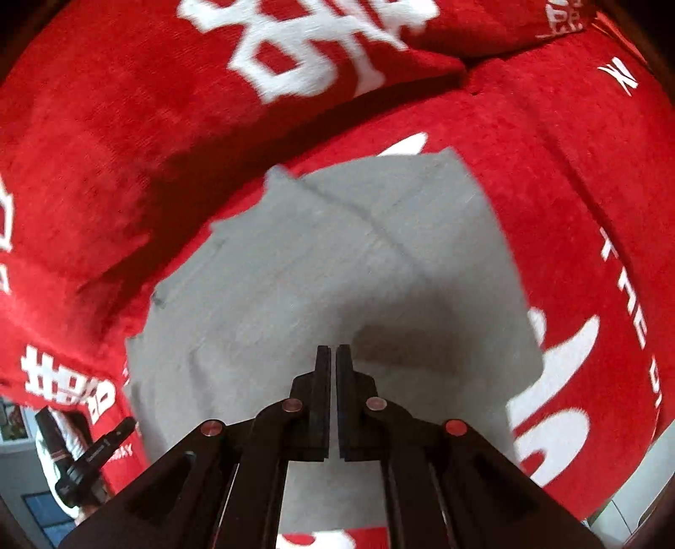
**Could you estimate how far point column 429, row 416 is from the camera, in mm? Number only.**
138

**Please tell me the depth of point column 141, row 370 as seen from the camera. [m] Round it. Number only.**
0.29

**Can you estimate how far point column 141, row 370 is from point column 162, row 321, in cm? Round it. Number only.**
11

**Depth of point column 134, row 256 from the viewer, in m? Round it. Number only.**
0.23

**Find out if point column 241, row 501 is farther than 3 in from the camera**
No.

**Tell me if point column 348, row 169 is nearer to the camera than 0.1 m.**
No.

